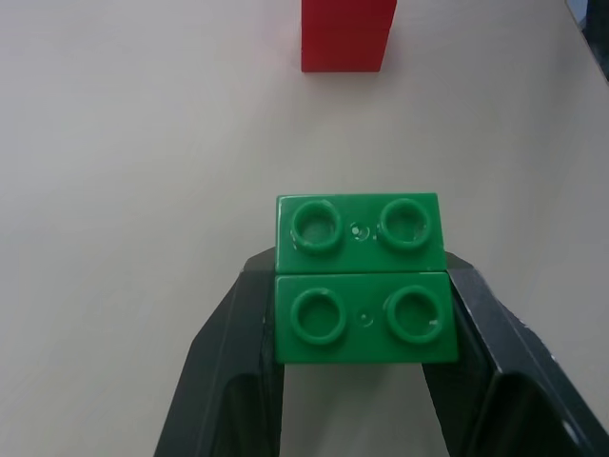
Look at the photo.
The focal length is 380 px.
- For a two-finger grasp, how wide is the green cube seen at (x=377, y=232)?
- That'd be about 1.6 cm.
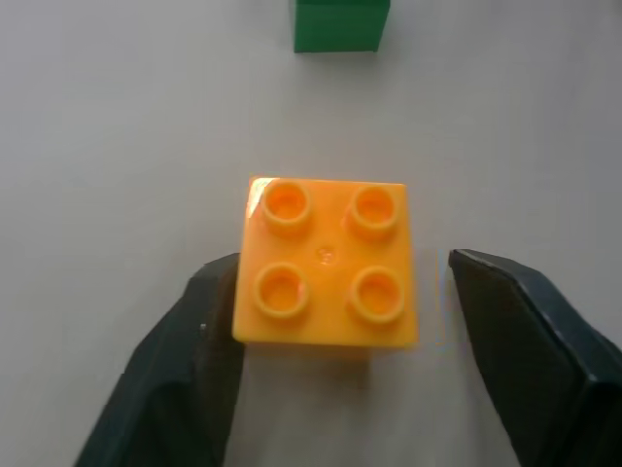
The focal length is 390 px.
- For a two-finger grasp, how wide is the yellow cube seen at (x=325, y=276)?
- That'd be about 3.3 cm.
